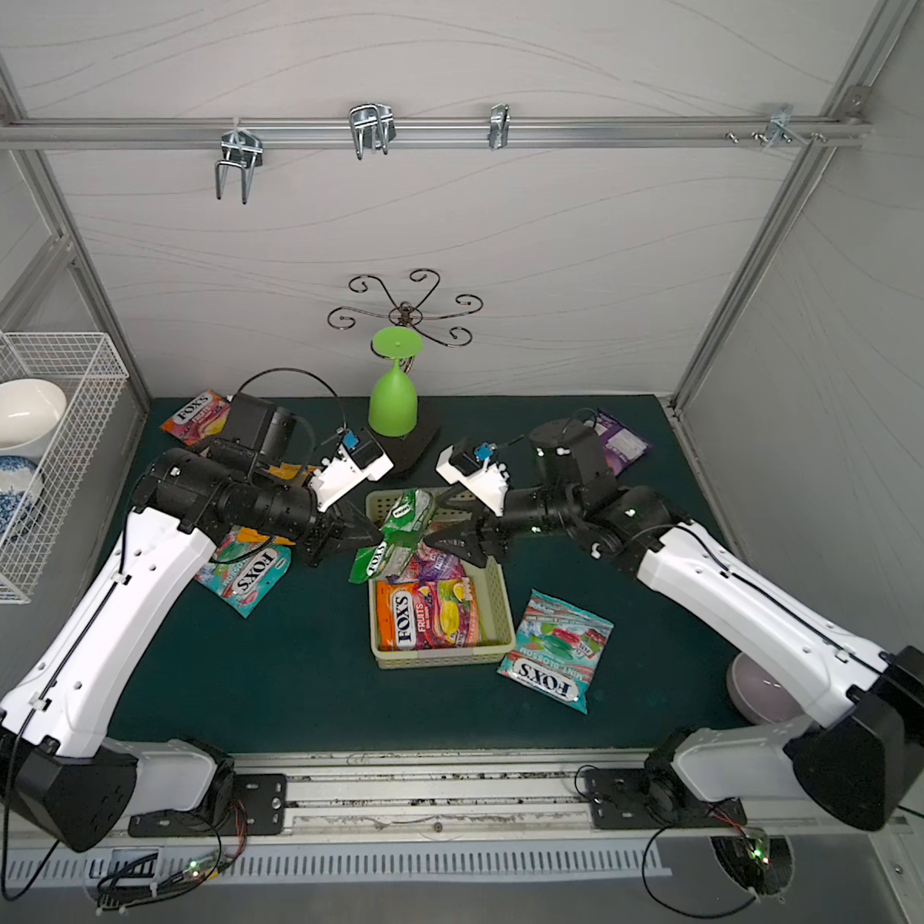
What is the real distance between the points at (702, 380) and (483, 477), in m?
0.839
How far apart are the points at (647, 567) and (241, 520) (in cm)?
37.5
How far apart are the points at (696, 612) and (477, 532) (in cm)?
22.2
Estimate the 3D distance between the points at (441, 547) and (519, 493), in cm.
11.8
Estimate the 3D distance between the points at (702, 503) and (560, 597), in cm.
38.2
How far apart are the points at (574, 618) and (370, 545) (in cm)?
43.9
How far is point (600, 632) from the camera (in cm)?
88.9
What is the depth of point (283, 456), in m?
0.563
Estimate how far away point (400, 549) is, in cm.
73.0
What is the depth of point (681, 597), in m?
0.514
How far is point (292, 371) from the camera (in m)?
0.584
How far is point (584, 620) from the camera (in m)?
0.910
